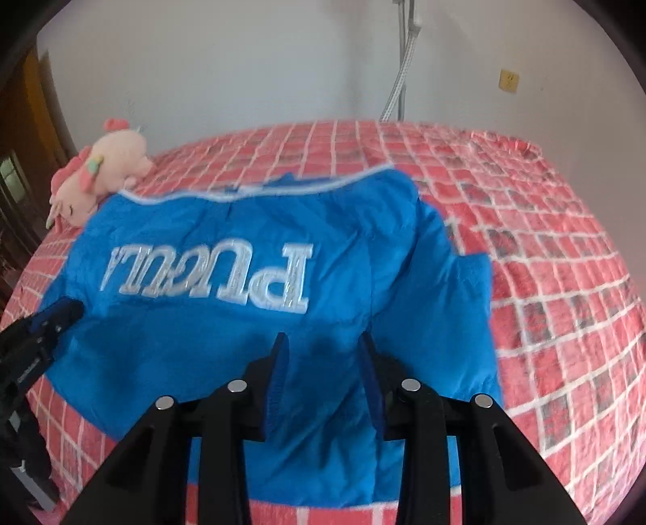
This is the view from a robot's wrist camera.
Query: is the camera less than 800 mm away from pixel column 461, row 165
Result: Yep.
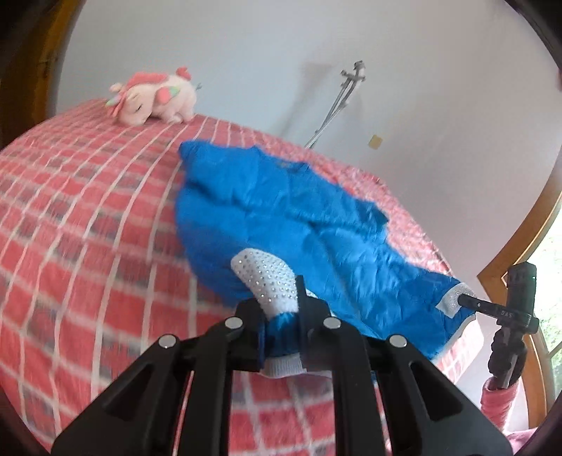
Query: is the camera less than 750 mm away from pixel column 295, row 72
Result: Nope.
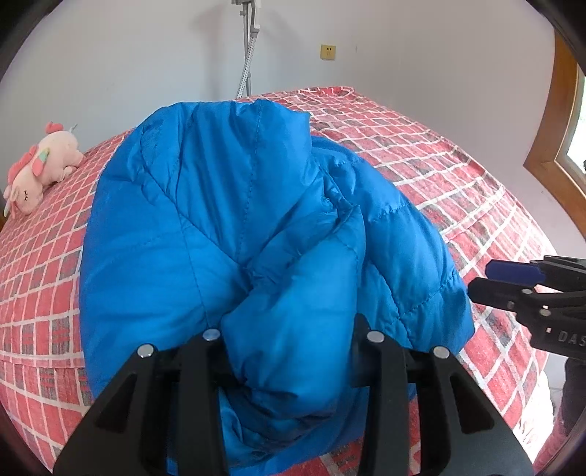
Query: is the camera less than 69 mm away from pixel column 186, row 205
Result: Nope.
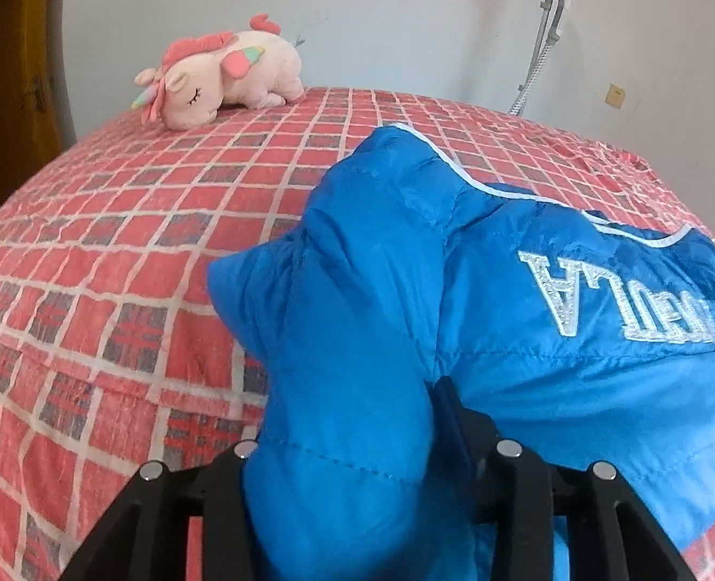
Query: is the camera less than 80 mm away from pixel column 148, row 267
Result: Nope.
